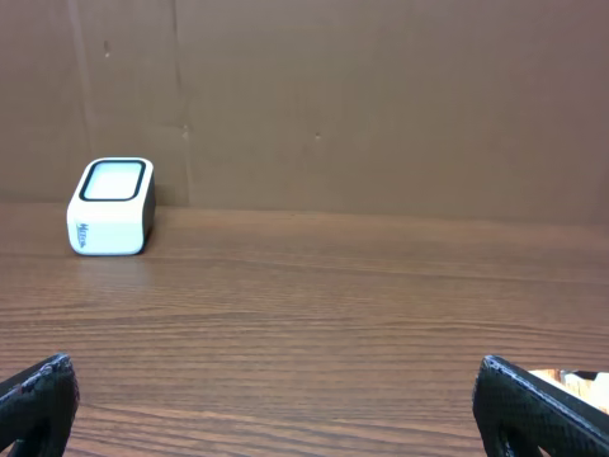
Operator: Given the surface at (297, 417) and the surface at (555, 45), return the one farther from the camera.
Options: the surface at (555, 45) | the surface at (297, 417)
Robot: the surface at (555, 45)
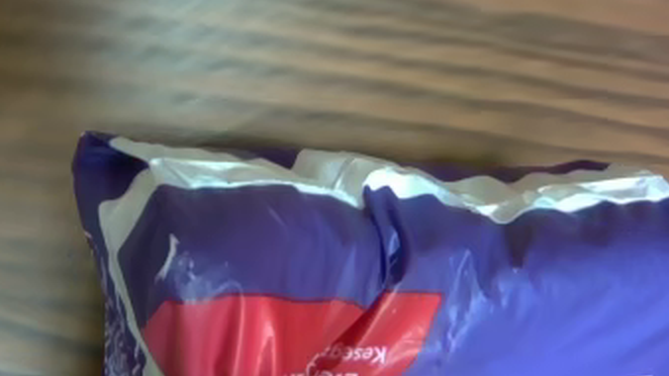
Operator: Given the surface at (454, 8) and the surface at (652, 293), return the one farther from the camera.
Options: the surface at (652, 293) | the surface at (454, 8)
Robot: the surface at (454, 8)
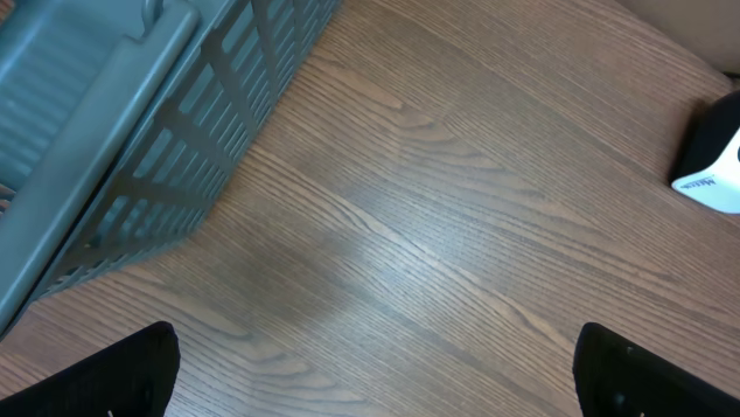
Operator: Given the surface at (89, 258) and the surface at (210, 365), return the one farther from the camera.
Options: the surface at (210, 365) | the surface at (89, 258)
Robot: the surface at (210, 365)
